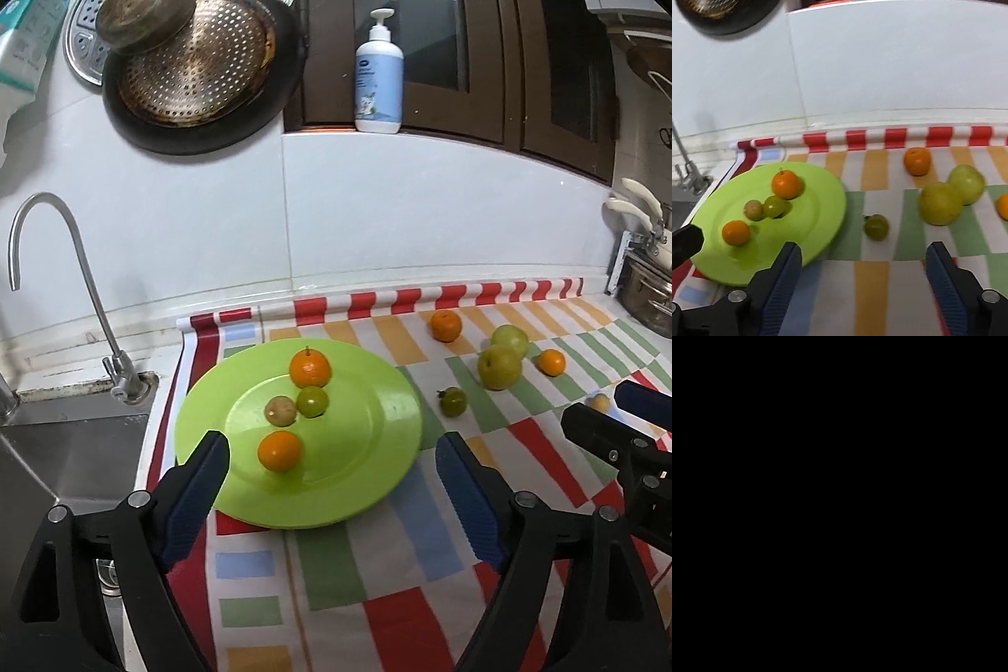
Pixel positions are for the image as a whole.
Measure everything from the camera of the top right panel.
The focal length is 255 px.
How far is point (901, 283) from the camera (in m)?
0.228
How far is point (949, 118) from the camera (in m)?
0.409
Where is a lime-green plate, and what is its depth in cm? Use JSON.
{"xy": [819, 224], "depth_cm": 28.8}
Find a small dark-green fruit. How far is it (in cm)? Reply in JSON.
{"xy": [876, 227], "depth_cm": 26.6}
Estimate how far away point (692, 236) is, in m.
0.121
